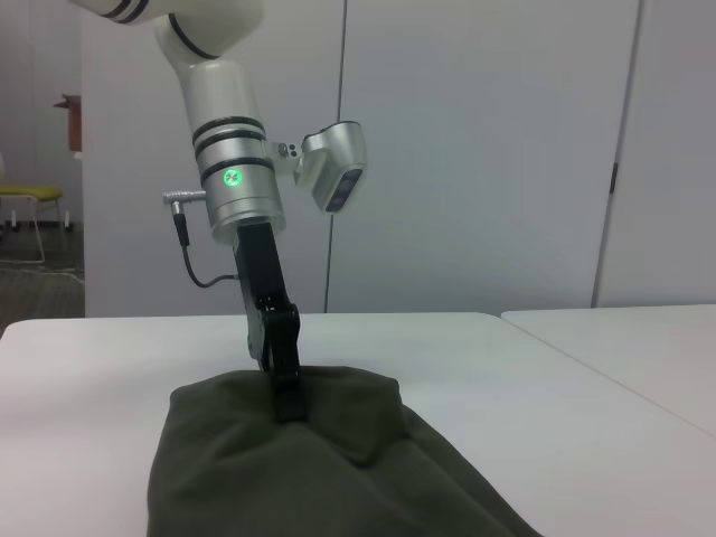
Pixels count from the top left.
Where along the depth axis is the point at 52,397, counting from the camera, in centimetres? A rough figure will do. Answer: 55 cm
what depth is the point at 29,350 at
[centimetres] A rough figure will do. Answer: 65 cm
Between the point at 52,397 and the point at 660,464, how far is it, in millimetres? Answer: 482 mm
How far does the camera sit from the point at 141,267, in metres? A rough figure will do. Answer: 1.05 m
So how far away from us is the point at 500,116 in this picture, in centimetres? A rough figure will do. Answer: 95 cm
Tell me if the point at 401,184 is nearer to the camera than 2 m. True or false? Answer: True
